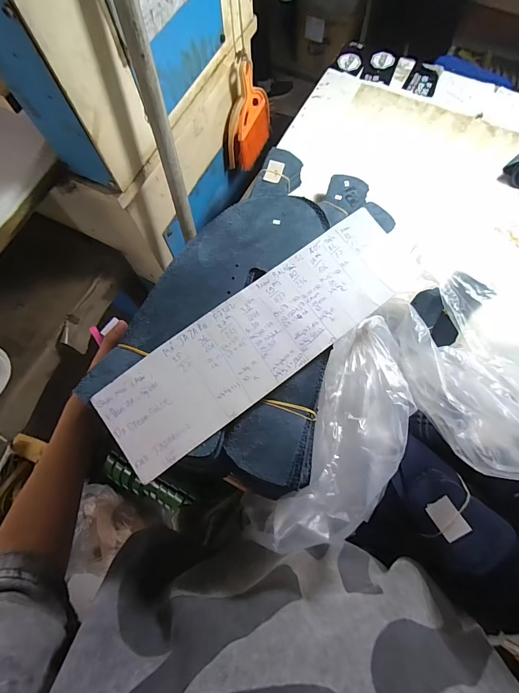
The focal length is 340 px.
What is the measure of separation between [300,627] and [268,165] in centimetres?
68.9

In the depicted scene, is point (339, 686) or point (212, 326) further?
point (212, 326)

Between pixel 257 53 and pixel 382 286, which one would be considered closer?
pixel 382 286

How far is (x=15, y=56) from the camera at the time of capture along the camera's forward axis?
1.218 feet

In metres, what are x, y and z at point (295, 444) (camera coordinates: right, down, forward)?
(0.030, 0.083, 0.287)

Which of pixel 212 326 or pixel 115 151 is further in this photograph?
pixel 115 151

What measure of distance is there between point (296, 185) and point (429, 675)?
713mm

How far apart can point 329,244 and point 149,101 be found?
33.3 cm

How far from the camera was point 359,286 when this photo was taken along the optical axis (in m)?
0.321

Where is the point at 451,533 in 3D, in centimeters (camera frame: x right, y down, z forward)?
(20.8, 20.2, 36.5)

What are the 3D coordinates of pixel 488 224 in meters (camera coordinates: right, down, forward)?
(0.438, -0.232, 0.645)

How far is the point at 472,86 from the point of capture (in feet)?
2.458

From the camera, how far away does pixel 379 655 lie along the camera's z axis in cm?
23.4

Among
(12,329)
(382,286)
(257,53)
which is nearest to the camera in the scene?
(382,286)

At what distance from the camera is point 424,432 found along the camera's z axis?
17.20 inches

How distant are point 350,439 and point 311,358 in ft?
0.259

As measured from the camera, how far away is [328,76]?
2.606 feet

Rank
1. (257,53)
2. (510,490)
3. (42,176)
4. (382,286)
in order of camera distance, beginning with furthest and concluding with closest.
(257,53)
(42,176)
(510,490)
(382,286)

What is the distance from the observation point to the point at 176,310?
1.059 feet

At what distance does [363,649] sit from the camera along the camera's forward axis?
0.239 meters

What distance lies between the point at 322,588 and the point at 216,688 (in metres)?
0.138

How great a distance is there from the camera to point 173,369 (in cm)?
30.3
